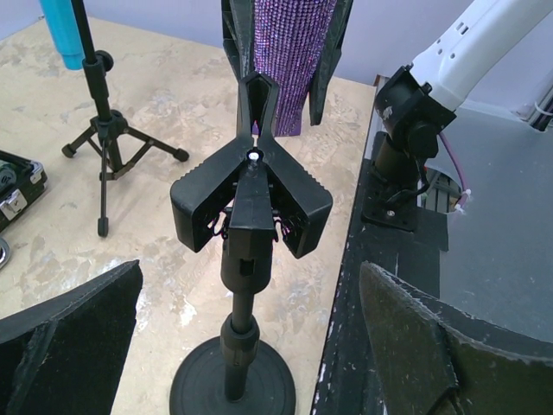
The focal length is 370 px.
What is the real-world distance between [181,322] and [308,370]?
13.2 cm

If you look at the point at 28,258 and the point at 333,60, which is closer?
the point at 333,60

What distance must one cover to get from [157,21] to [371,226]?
0.645m

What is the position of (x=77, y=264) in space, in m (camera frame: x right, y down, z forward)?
(-0.216, 0.062, 0.395)

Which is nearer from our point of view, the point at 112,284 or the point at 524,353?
the point at 524,353

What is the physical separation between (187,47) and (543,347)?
2.614ft

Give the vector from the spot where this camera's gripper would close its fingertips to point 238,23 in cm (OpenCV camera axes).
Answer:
(-1.2, -13.3, 6.9)

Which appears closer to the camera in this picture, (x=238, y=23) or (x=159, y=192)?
(x=238, y=23)

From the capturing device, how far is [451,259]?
453 millimetres

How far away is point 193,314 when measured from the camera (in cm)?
37.4

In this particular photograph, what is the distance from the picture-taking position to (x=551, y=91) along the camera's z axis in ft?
2.139

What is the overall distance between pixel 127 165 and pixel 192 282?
18.2cm

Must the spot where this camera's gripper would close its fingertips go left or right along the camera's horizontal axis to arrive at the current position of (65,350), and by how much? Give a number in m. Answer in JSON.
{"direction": "left", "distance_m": 0.041}

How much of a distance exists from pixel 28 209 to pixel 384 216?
1.442 feet

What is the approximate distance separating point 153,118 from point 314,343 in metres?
0.420

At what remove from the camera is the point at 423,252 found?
455 millimetres

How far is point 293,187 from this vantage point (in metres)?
0.120

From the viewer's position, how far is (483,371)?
6.6cm

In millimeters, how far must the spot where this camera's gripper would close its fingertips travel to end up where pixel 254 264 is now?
5

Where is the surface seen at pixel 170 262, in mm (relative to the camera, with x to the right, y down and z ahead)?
(-118, 61, 411)

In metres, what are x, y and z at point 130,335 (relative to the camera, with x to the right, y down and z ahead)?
(-0.053, 0.047, 0.133)

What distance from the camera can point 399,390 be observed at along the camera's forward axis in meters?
0.105

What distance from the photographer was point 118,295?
122 mm

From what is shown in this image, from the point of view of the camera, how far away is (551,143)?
0.654 meters

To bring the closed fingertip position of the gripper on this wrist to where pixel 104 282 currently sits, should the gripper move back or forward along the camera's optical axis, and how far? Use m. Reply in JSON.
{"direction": "back", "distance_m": 0.032}

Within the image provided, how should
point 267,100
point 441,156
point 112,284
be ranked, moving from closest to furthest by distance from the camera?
point 112,284, point 267,100, point 441,156

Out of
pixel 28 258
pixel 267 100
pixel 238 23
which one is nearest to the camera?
pixel 267 100
